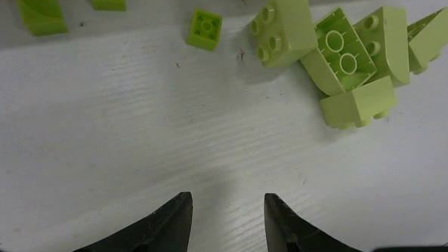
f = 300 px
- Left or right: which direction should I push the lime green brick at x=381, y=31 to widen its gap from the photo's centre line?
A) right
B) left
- A)
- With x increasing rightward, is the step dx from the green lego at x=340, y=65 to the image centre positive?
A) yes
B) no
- B)
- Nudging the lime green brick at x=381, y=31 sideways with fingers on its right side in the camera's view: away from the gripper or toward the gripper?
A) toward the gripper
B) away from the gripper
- A)
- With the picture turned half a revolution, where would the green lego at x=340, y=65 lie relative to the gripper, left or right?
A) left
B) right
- A)
